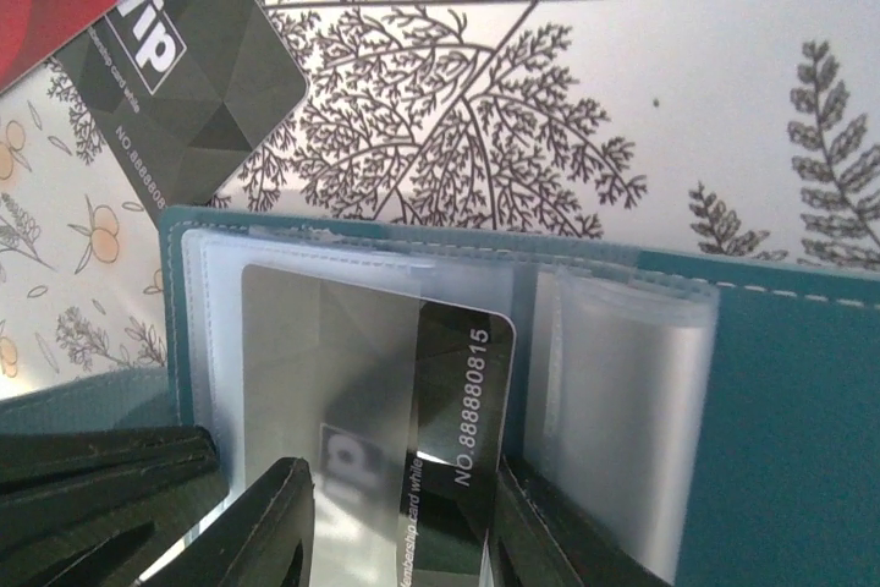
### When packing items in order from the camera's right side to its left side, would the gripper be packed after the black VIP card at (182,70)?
No.

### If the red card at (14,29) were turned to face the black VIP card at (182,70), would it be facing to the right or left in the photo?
Right.

